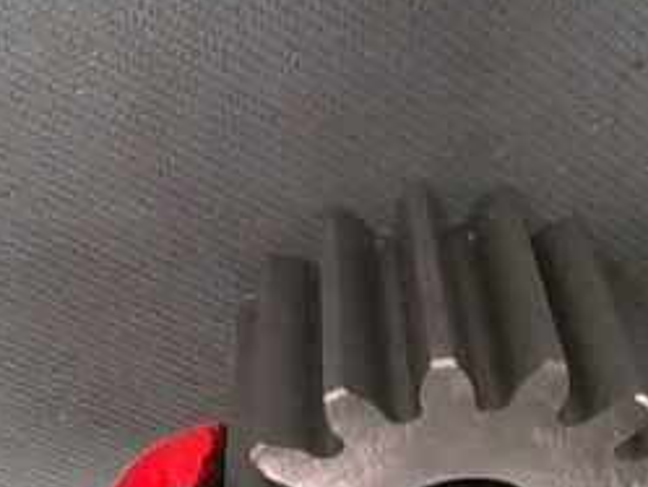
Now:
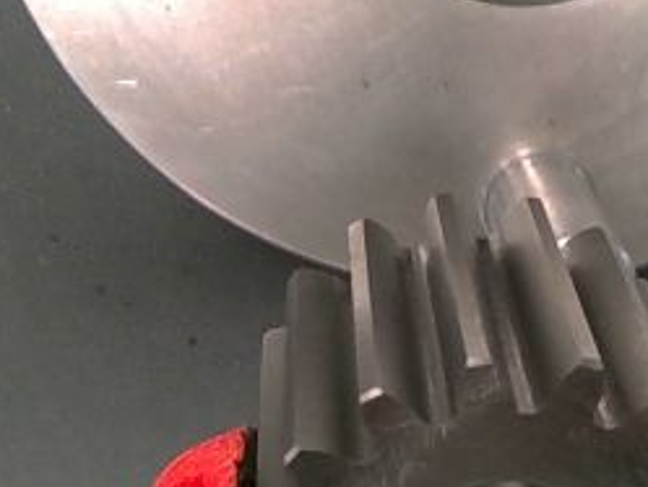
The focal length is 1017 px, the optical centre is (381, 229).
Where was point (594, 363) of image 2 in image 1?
on the gripper
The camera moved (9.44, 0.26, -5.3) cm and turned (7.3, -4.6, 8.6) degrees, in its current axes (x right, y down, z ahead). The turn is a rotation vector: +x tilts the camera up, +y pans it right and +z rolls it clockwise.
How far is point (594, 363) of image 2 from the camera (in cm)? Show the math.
In image 1: it moves with the camera, so can't triangulate
Estimated depth ~ 7.8 cm
